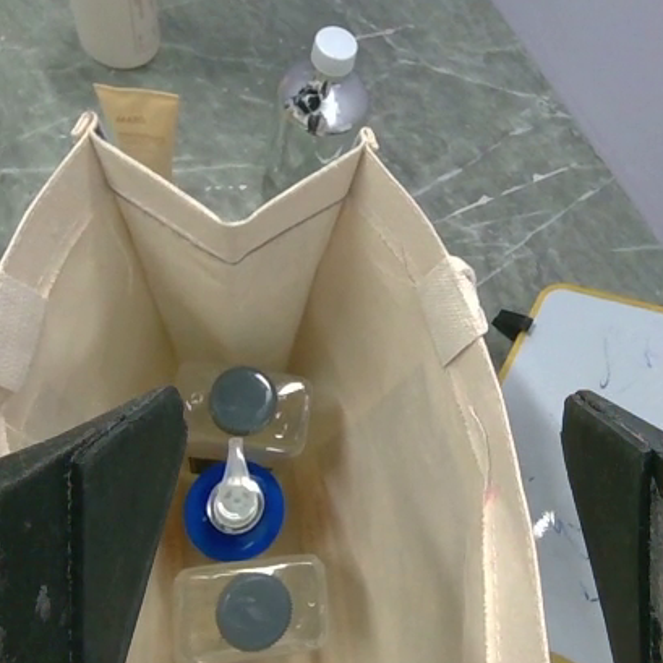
How far is the fingertip position from the tan tube at (x=143, y=115)?
0.374 m

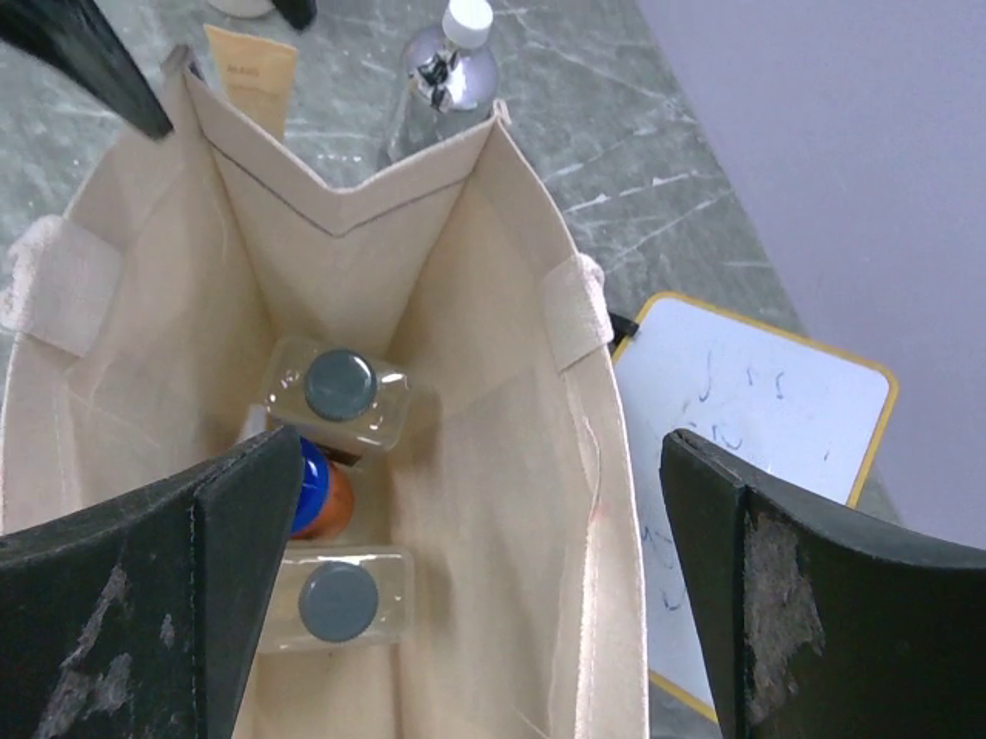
How far is the fingertip position from the tan tube?
0.351 m

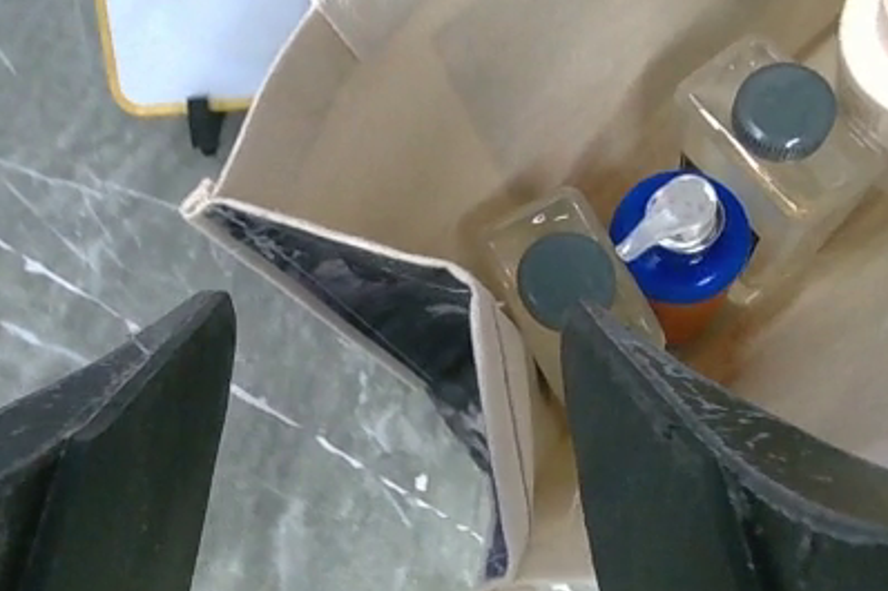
How far is the fingertip position from the blue-capped bottle at (x=681, y=233)?
0.197 m

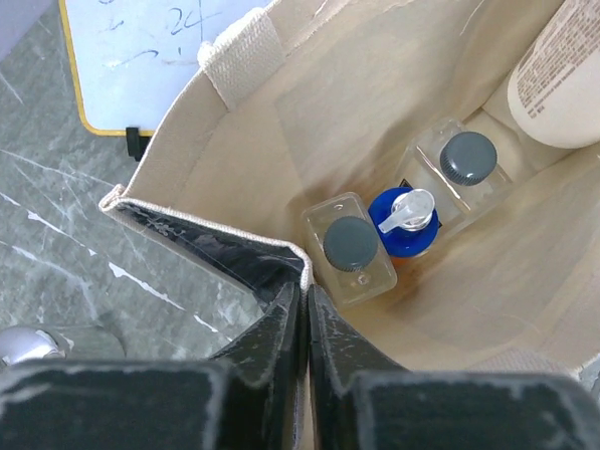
How far is the fingertip position from the blue-capped bottle at (x=403, y=213)?
0.129 m

